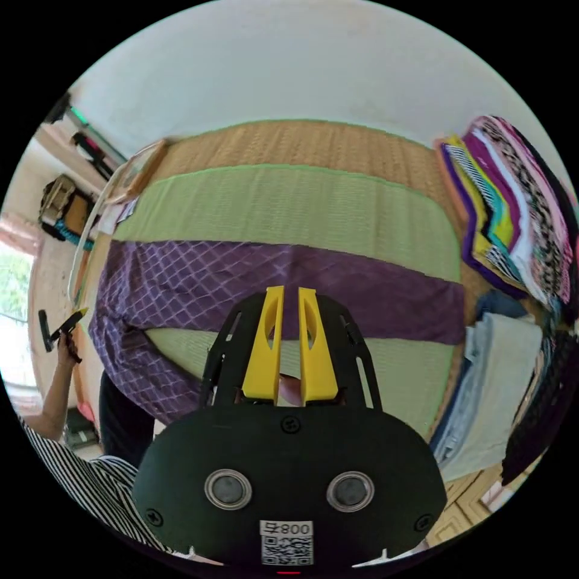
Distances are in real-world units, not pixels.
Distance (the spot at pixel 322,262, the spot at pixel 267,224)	5.7 inches.
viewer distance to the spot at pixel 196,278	13.1 inches.
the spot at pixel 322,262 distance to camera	11.9 inches.
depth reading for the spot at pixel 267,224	13.4 inches.
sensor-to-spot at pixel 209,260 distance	13.3 inches.
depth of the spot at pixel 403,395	9.3 inches.
